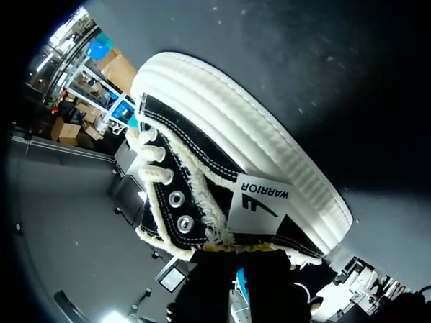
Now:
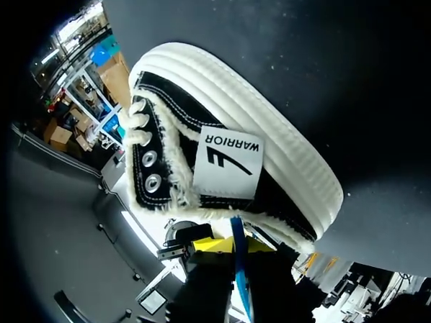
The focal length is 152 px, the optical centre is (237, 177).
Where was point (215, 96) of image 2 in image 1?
[236, 139]
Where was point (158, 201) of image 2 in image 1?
[195, 241]
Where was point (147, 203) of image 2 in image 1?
[182, 243]
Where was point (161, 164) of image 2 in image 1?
[191, 205]
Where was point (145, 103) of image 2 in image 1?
[157, 133]
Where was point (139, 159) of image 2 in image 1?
[164, 199]
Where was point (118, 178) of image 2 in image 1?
[132, 160]
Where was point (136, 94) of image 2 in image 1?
[143, 121]
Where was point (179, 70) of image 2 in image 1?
[189, 100]
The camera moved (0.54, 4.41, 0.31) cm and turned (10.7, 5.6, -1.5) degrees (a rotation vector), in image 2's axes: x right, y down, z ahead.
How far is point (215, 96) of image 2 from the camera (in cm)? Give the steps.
In image 1: (236, 139)
Lens distortion: too large to triangulate
Depth by eye ≈ 8.3 cm
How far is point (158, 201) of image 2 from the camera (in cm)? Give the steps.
In image 1: (195, 241)
Lens distortion: too large to triangulate
Depth by eye ≈ 7.8 cm
